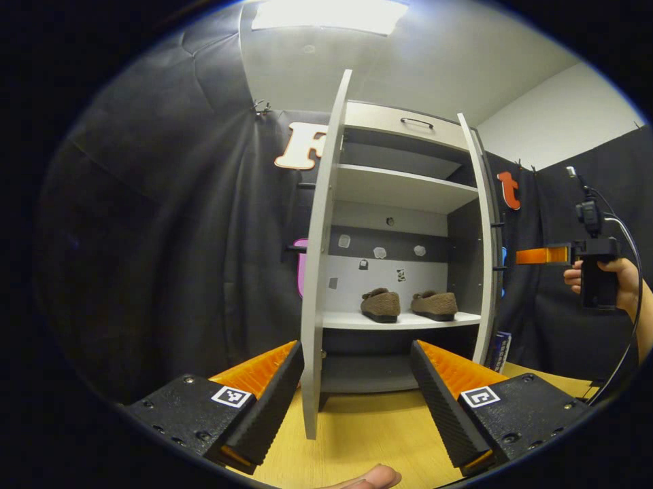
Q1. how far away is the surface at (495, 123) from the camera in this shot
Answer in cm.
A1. approx. 135.5 cm

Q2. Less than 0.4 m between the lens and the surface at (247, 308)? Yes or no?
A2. no

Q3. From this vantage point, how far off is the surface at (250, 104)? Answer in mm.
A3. approx. 836 mm

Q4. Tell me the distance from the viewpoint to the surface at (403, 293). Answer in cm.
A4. approx. 75.9 cm

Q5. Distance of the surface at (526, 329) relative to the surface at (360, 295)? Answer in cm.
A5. approx. 116.6 cm

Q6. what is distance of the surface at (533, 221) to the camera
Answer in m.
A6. approx. 0.877 m

